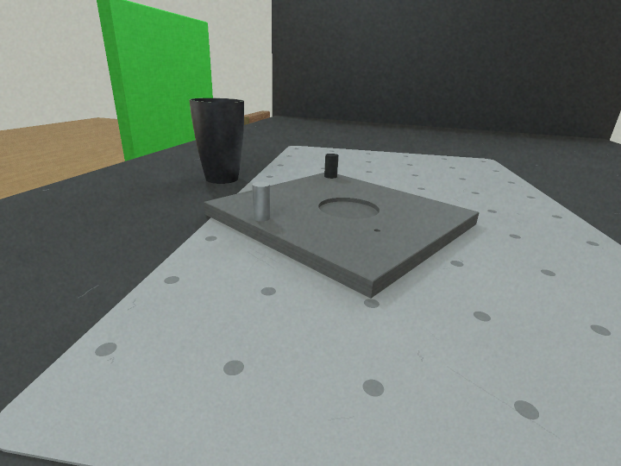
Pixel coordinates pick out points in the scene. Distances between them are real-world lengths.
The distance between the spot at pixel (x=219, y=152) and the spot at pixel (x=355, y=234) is 7.8 in.
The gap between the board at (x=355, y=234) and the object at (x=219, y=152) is 2.5 in.
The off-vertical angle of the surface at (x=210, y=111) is 2°.
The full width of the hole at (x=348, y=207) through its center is 2.1 in.
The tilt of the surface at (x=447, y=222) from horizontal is 0°.
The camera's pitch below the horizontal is 24°.
